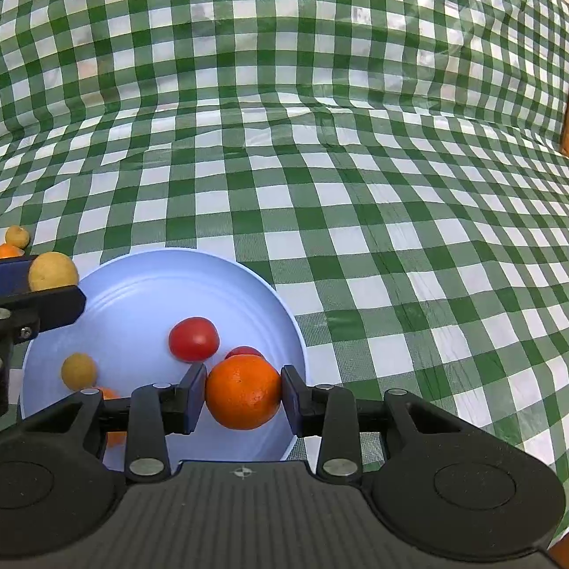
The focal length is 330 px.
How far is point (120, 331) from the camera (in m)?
0.241
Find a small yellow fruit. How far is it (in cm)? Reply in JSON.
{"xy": [79, 371], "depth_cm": 20.3}
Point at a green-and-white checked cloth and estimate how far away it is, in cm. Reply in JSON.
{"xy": [335, 220], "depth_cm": 30.8}
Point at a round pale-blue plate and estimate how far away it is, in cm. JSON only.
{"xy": [141, 281], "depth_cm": 25.9}
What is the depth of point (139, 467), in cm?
5.6
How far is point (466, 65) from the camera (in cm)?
38.6
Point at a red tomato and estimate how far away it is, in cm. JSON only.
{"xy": [193, 339], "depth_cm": 21.3}
